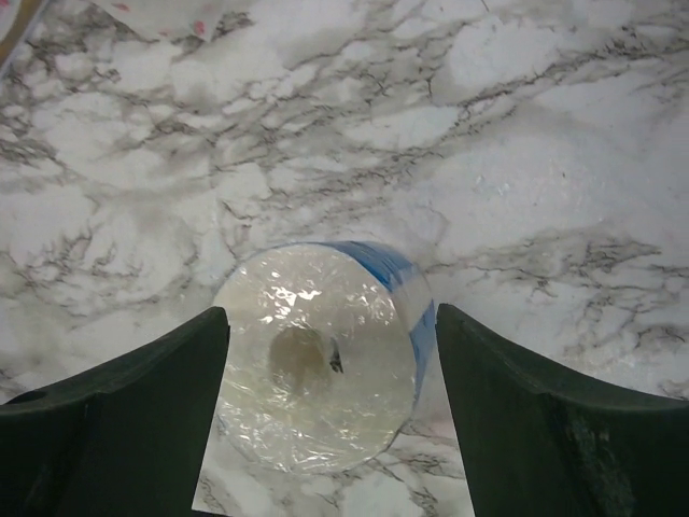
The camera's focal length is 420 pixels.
1. Tell me if the tool tip is pointed at the blue-printed paper towel roll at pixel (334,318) with no more than 1.4 cm of miss. Write 1 for yes and 0 for no.
0
2. How far forward, along the gripper's axis, is the blue-printed paper towel roll from the tips of the jaws?
2.2 cm.
